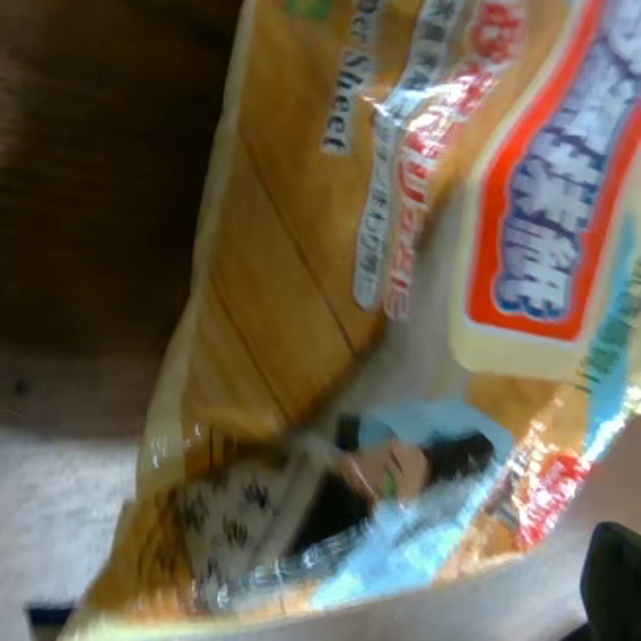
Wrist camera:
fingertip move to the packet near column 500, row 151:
1.4 inches to the right, then 2.2 inches up, then 1.0 inches forward
